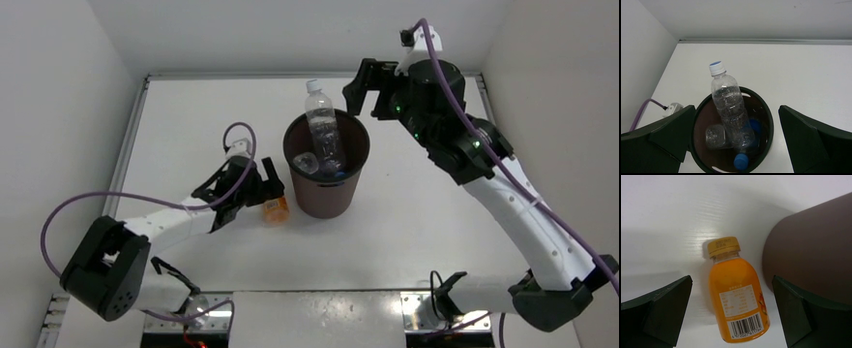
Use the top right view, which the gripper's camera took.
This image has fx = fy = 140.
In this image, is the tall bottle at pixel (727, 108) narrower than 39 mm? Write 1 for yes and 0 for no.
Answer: 0
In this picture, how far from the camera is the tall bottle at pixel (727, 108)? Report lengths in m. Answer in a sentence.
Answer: The tall bottle at pixel (727, 108) is at a depth of 0.298 m.
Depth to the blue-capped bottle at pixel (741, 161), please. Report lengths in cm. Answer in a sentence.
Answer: The blue-capped bottle at pixel (741, 161) is at a depth of 30.7 cm.
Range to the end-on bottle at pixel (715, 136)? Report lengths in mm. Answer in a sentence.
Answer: Along the camera's viewing axis, the end-on bottle at pixel (715, 136) is 357 mm out.
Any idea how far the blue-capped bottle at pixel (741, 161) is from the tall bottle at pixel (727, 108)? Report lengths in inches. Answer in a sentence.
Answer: The 3D distance between the blue-capped bottle at pixel (741, 161) and the tall bottle at pixel (727, 108) comes to 4.8 in.
